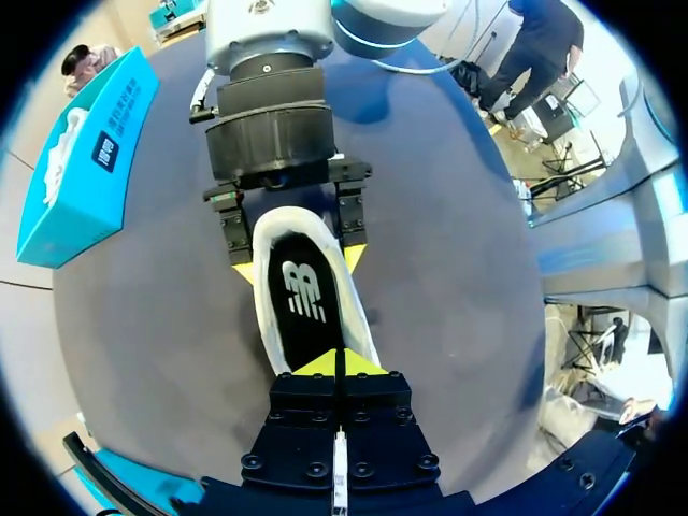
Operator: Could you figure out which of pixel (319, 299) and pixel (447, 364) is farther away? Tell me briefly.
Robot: pixel (447, 364)
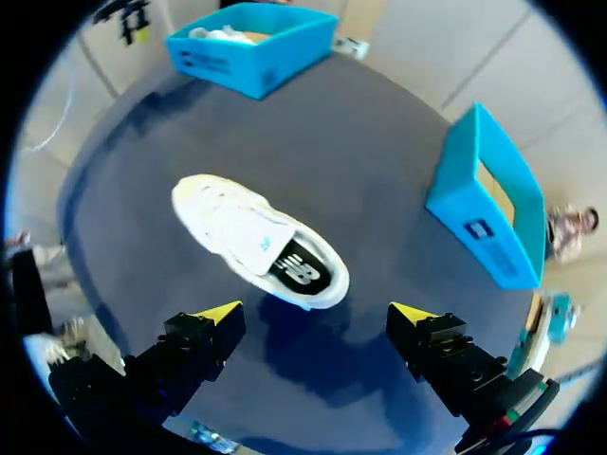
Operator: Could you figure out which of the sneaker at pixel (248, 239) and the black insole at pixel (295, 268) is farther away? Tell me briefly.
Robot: the black insole
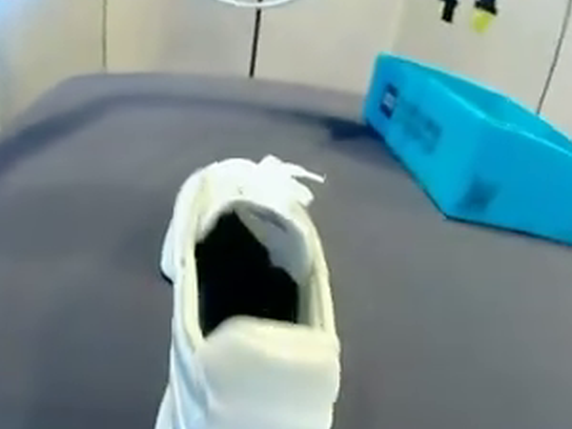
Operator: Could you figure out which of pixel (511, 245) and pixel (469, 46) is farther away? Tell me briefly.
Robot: pixel (469, 46)
